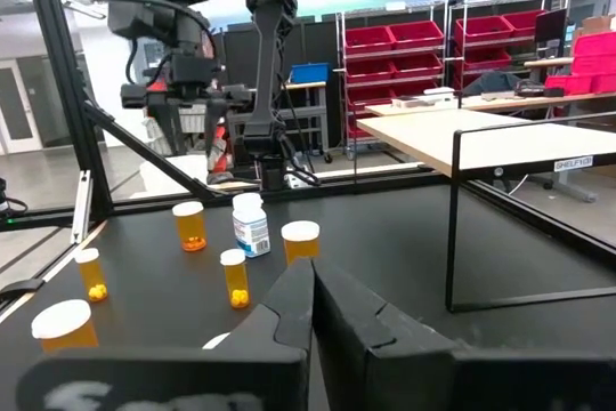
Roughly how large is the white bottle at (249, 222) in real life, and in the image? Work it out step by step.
True size ≈ 9.1 cm
Endpoints: (246, 193), (254, 256)
Size in the image = √((254 − 246)² + (256 − 193)²) = 64 px
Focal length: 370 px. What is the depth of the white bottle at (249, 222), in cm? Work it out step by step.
Distance from the camera = focal length × true size / size in the image = 370 × 9.1 / 64 = 52.6 cm
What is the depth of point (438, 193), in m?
0.705
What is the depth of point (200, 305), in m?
0.431
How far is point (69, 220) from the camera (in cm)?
76.2
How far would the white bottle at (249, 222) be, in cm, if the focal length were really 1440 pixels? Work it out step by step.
Distance from the camera = focal length × true size / size in the image = 1440 × 9.1 / 64 = 204.8 cm
